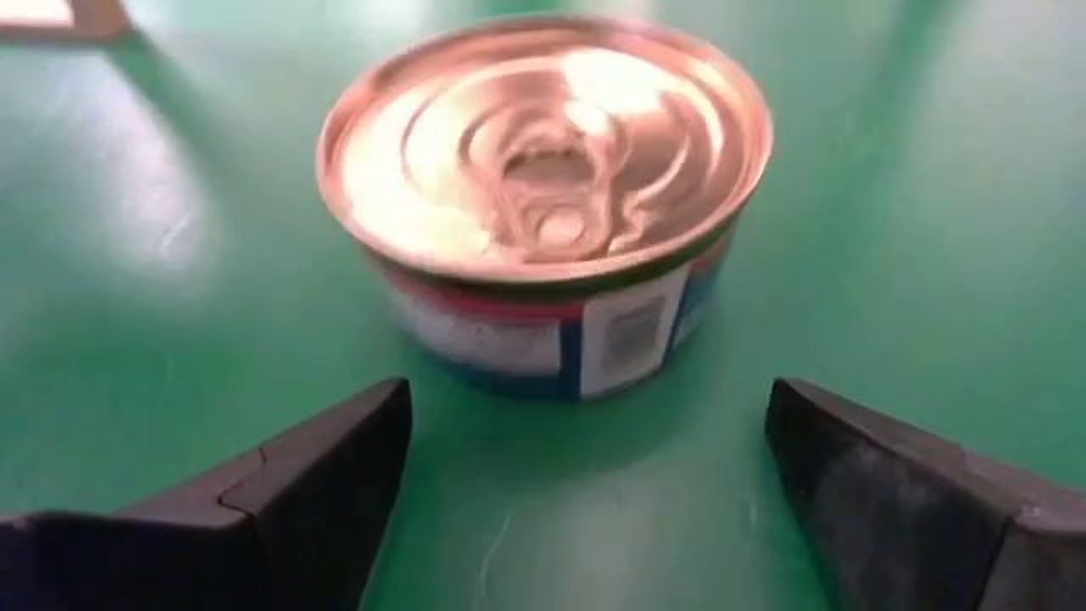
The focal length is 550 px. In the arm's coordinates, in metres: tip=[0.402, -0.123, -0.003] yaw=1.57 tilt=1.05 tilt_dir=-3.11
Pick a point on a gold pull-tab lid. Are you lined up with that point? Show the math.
Gold pull-tab lid: pixel (543, 153)
Spot straight below the gripper: (597, 406)
Gap right in the picture ~ -0.010 m
Gap up in the picture ~ 0.034 m
Picture right, in the arm's axes = (cos(yaw), sin(yaw)) = (cos(1.57), sin(1.57)) = (0.001, 1.000)
Picture up, in the arm's axes = (-sin(yaw), cos(yaw)) = (-1.000, 0.001)
Move = gap right * picture right + gap up * picture up = -0.010 * (0.001, 1.000) + 0.034 * (-1.000, 0.001) = (-0.034, -0.010) m
New position = tip + move = (0.402, -0.123) + (-0.034, -0.010) = (0.368, -0.133) m
Distance to move = sqrt((-0.034)**2 + (-0.010)**2) = 0.035 m
Lined up (within 0.02 m)? 0.035 >= 0.02, so no
